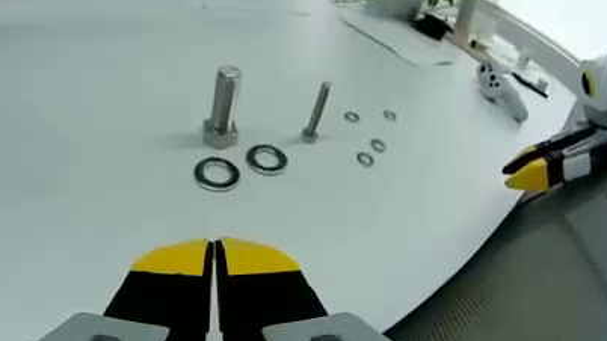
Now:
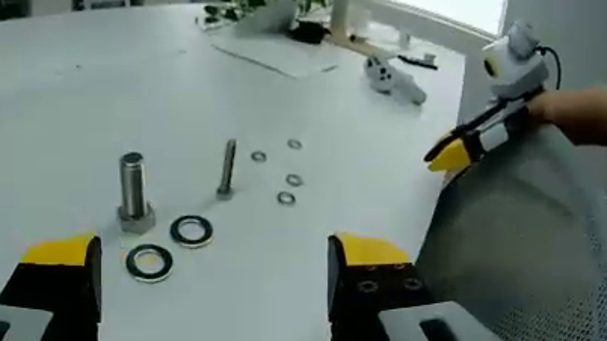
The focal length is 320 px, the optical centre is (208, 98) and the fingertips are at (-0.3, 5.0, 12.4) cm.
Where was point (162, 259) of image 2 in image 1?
[229, 173]
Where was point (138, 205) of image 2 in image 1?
[223, 118]
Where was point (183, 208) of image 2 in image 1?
[266, 138]
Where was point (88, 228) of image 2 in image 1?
[172, 133]
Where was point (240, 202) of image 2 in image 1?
[321, 149]
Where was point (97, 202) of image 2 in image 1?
[188, 114]
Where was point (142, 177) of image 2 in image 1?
[234, 92]
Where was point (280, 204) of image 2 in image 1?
[358, 162]
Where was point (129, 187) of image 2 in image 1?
[220, 98]
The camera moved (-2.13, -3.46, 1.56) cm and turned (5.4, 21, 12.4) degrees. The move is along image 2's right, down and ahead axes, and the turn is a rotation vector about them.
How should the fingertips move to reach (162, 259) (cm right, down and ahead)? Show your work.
Match in image 1: (229, 173)
Lens distortion: too large to triangulate
Estimated depth: about 22.3 cm
Right of the camera: about -3.6 cm
Down from the camera: about 12.4 cm
From the fingertips = (right, down, depth) - fingertips = (-3.6, 12.4, 22.3) - (-0.3, 5.0, 12.4) = (-3.3, 7.4, 9.9) cm
Between the fingers? no
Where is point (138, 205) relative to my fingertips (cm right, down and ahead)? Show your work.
Match in image 1: (223, 118)
Lens distortion: too large to triangulate
Estimated depth: about 24.0 cm
Right of the camera: about -5.6 cm
Down from the camera: about 8.5 cm
From the fingertips = (right, down, depth) - fingertips = (-5.6, 8.5, 24.0) - (-0.3, 5.0, 12.4) = (-5.3, 3.5, 11.6) cm
Between the fingers? no
